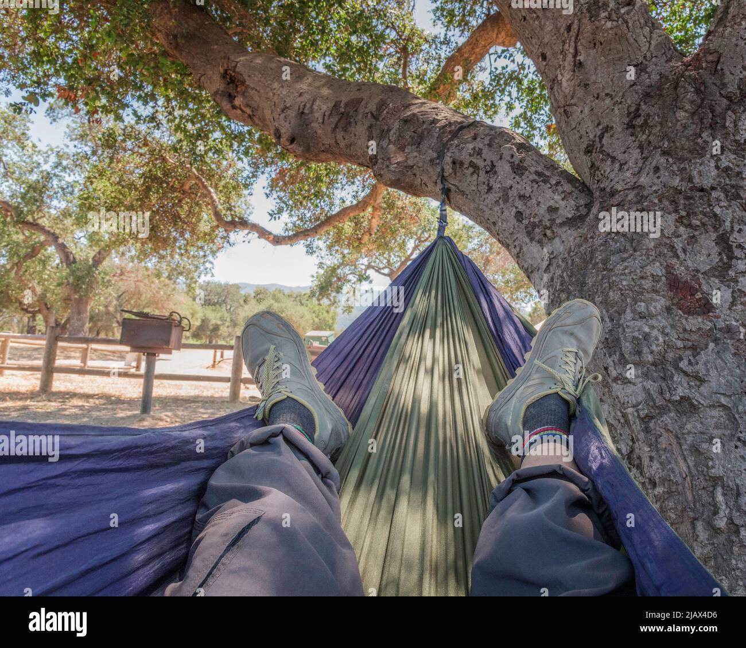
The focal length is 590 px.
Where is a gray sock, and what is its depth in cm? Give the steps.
Pixel: (546, 417)
Endpoints: (524, 434), (566, 401)
Size in pixels = sqrt((566 - 524)^2 + (434 - 401)^2) = 53 px
Real size ≈ 7.7 cm
Depth = focal length * real size / size in pixels = 590 * 7.7 / 53 = 85.7 cm
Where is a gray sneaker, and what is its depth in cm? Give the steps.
Pixel: (548, 369)
Endpoints: (492, 441), (596, 308)
Size in pixels = sqrt((596 - 492)^2 + (441 - 308)^2) = 169 px
Real size ≈ 26.5 cm
Depth = focal length * real size / size in pixels = 590 * 26.5 / 169 = 92.5 cm
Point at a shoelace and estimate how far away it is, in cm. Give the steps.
Pixel: (268, 379)
Endpoints: (260, 420), (274, 344)
Size in pixels = sqrt((274 - 260)^2 + (420 - 344)^2) = 77 px
Real size ≈ 13.1 cm
Depth = focal length * real size / size in pixels = 590 * 13.1 / 77 = 100.4 cm
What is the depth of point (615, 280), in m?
0.977
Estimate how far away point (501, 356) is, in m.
1.095
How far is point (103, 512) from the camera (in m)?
0.688
